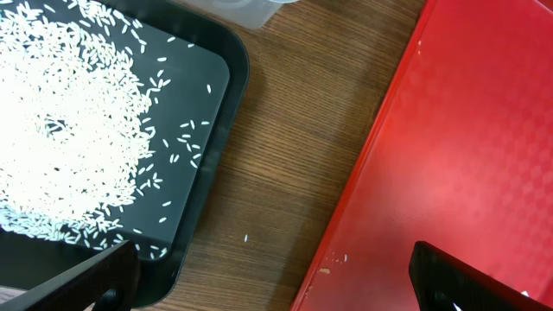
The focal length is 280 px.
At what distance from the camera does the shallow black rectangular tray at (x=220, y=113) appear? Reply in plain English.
The shallow black rectangular tray at (x=220, y=113) sits 20.3 cm from the camera.
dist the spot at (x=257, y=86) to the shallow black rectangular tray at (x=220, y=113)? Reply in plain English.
Measured in 3D, the distance from the spot at (x=257, y=86) to the shallow black rectangular tray at (x=220, y=113) is 3.4 cm.
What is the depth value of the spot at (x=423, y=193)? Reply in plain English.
In this image, the depth of the spot at (x=423, y=193) is roughly 25.2 cm.
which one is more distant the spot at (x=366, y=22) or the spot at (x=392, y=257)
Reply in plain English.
Between the spot at (x=392, y=257) and the spot at (x=366, y=22), the one that lies farther from the camera is the spot at (x=392, y=257).
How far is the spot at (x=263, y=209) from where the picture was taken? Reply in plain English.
Along the camera's viewing axis, the spot at (x=263, y=209) is 22.7 cm out.
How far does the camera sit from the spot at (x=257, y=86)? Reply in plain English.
The z-distance from the camera to the spot at (x=257, y=86) is 20.8 cm.
